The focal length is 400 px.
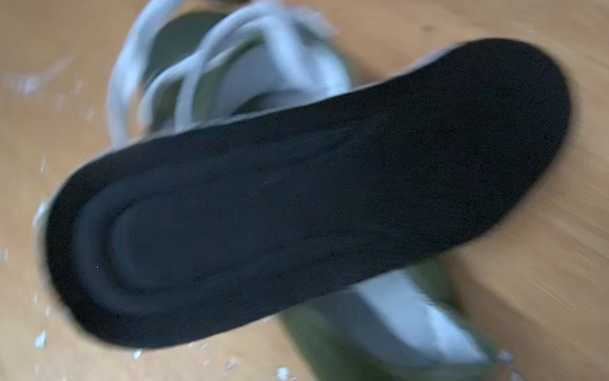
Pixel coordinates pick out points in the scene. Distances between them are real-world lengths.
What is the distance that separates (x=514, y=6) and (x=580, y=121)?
0.312ft

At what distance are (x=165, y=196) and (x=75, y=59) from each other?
22.2 cm

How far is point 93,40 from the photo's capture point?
305 millimetres

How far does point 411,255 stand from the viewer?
0.581 ft

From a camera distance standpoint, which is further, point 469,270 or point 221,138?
point 469,270

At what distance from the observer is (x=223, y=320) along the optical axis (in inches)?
5.33

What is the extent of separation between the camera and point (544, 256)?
0.23m

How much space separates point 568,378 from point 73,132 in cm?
32.5

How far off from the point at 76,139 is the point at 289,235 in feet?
0.64

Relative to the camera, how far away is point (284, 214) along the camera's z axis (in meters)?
0.15

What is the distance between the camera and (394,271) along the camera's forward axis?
17.4 centimetres

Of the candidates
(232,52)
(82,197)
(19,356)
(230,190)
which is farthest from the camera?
(19,356)

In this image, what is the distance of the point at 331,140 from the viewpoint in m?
0.17

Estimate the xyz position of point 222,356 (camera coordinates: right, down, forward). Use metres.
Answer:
(-0.044, 0.084, 0.206)

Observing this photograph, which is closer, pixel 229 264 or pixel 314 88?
pixel 229 264

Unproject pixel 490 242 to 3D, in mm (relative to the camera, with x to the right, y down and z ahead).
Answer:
(105, 29, 230)

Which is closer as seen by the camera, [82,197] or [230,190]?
[82,197]

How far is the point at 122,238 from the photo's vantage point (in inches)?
5.02

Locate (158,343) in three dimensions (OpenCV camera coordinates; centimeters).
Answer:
(-4.9, 4.8, 12.6)

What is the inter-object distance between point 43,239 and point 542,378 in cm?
22.9

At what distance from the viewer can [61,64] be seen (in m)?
0.30

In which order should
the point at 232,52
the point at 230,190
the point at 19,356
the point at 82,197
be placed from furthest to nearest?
the point at 19,356
the point at 232,52
the point at 230,190
the point at 82,197

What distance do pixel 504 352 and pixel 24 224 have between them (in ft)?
0.95
